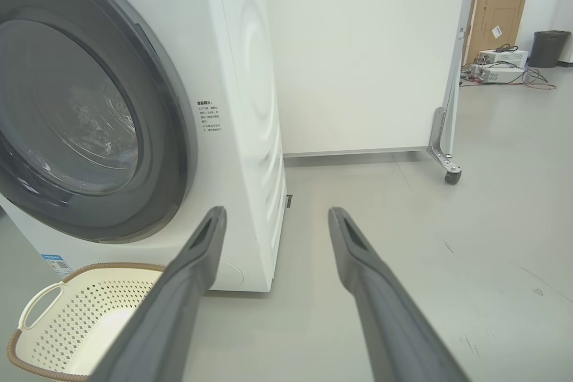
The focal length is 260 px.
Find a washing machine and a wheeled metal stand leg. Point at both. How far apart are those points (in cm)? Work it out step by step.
Washing machine: at (103, 97), depth ≈ 42.7 cm
Wheeled metal stand leg: at (443, 158), depth ≈ 95.6 cm
Offset in the image plane ≈ 92.8 cm
Depth offset = 95.6 − 42.7 = 52.9 cm
Total distance = √(offset in the image plane² + depth offset²) = √(92.8² + 52.9²) = 106.8 cm
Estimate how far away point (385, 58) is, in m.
0.858
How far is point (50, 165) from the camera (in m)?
0.513
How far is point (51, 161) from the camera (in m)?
0.514
